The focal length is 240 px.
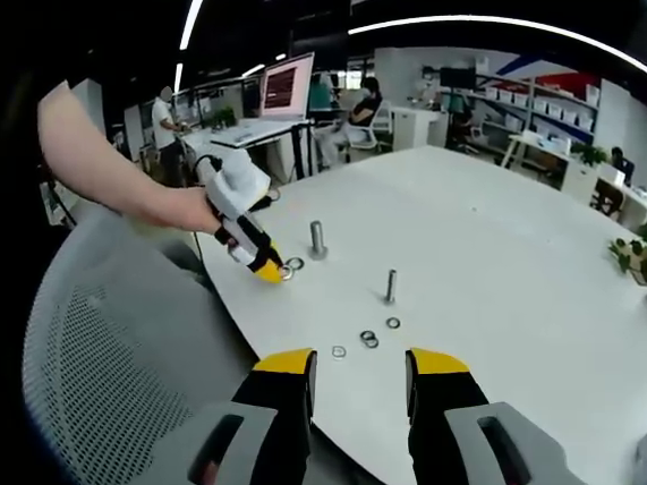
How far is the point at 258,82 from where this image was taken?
14.866 ft

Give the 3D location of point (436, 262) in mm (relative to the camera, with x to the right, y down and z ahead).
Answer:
(200, 35, 391)

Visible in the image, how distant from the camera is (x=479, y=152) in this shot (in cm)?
377.8

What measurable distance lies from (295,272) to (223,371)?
205 millimetres

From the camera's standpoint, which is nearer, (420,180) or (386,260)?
(386,260)

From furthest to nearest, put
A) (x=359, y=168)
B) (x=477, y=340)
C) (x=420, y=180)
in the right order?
(x=359, y=168) > (x=420, y=180) > (x=477, y=340)

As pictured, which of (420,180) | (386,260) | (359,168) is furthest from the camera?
(359,168)

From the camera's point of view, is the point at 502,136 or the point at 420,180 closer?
the point at 420,180

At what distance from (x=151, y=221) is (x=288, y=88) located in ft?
2.406

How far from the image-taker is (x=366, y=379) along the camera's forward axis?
0.240m

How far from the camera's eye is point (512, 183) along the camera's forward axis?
2.318ft

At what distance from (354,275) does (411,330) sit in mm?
133

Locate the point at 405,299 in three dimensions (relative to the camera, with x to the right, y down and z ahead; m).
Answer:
(0.119, 0.085, 0.332)

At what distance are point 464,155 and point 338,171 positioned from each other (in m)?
0.694

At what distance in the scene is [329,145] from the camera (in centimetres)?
248.5

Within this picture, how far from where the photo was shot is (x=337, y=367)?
0.257 m

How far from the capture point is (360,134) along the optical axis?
2.482 metres

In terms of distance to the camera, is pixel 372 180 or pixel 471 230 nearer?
pixel 471 230

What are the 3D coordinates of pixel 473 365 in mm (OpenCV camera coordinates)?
(181, 154, 225)

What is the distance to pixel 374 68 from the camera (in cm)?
457.1

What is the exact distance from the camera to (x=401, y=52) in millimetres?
4112

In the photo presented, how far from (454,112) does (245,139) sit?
3.997 m

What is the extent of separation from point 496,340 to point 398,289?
17.1cm
